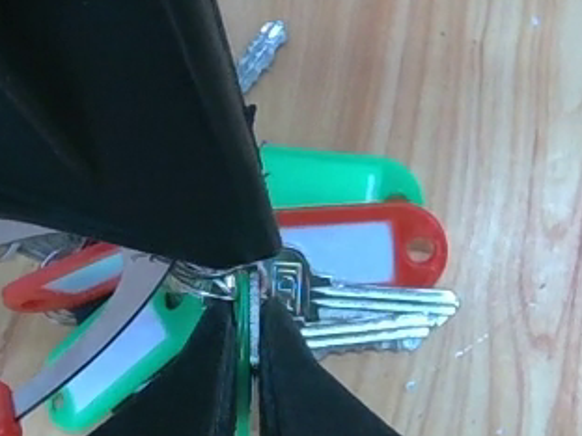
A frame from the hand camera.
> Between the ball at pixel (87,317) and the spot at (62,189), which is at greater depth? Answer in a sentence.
I can't see the ball here.
